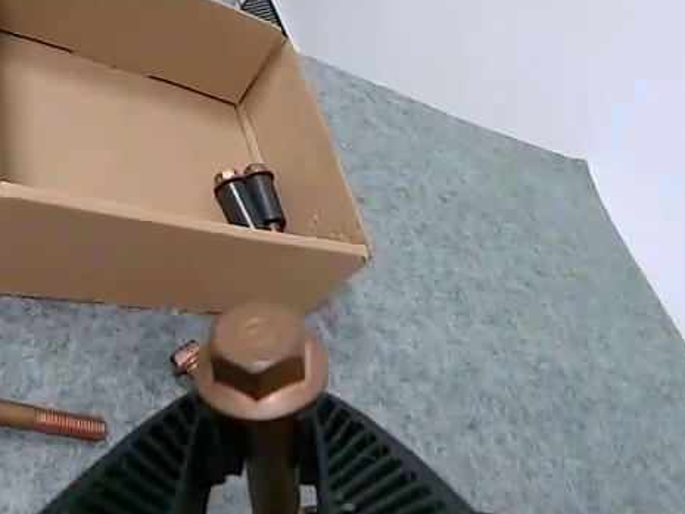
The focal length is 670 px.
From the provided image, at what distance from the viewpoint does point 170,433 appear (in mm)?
106

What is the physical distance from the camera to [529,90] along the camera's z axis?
802 millimetres

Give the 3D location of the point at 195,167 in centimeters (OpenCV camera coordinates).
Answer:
(-9.5, -5.8, 42.8)

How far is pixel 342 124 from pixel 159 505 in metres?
0.508

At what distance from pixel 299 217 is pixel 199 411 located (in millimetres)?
283

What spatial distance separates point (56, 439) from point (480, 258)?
365mm

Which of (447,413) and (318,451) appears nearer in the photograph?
(318,451)

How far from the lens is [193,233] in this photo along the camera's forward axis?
0.293m

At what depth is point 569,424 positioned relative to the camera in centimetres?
46.3

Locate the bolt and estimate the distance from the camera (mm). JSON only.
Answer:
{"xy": [262, 360], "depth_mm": 108}

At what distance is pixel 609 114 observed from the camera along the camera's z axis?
734 mm

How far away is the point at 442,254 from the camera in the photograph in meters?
0.522

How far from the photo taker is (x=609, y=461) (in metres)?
0.460

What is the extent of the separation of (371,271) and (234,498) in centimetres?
20.4

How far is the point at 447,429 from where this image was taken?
0.397 metres

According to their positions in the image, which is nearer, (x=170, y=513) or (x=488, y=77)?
(x=170, y=513)

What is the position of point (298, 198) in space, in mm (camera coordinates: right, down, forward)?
(-27, -35, 400)

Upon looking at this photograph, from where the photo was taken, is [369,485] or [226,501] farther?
[226,501]
